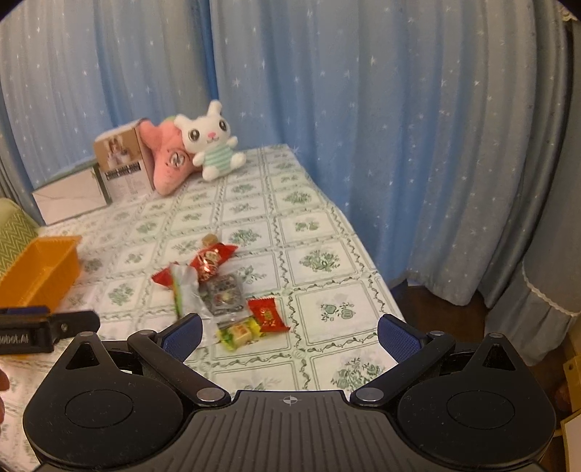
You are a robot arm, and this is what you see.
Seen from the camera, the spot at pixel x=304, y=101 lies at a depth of 29.8 inches.
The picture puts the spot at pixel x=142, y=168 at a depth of 23.6 inches.
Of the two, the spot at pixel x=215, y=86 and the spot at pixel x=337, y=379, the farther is the spot at pixel x=215, y=86.
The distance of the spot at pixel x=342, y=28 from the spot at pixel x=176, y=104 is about 21.8 inches.
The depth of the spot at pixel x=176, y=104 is 27.6 inches.
